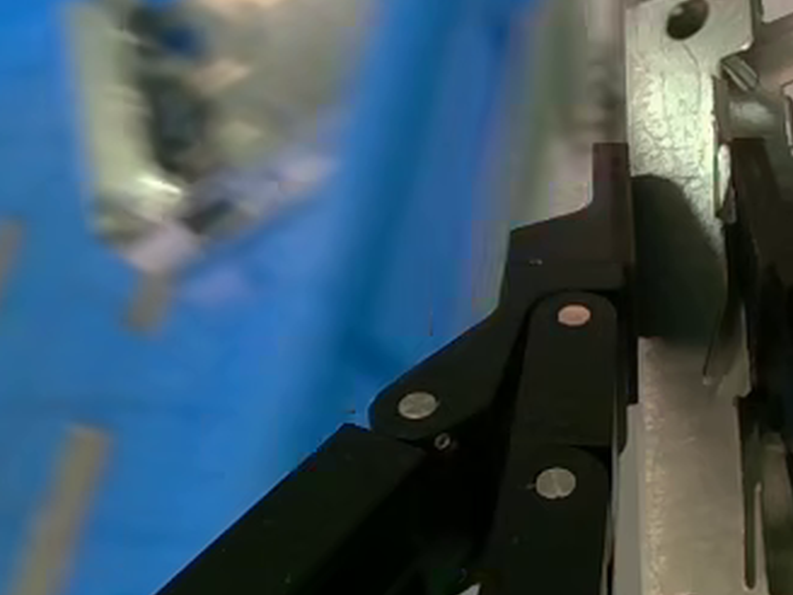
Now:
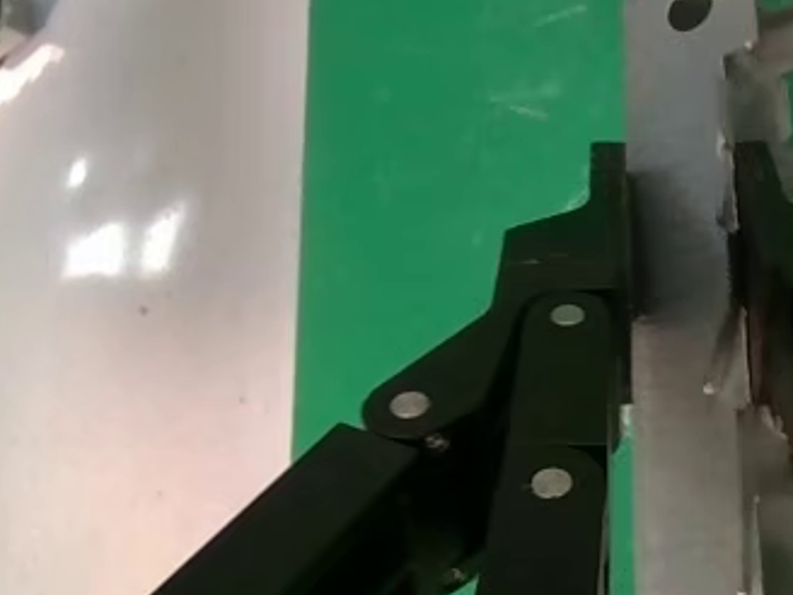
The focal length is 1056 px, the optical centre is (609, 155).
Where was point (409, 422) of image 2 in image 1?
on the gripper
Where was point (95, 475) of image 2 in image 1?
out of view
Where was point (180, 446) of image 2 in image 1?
out of view
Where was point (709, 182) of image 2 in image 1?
moved
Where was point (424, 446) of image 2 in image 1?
on the gripper
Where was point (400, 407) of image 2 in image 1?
on the gripper
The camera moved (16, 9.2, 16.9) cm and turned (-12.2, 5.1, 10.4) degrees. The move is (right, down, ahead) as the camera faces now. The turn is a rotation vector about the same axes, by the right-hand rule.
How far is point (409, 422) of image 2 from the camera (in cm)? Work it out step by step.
In image 1: it moves with the camera, so can't triangulate
Depth by eye ≈ 10.6 cm
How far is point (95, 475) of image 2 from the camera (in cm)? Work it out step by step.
In image 1: out of view, so can't triangulate
Depth by eye ≈ 48.1 cm
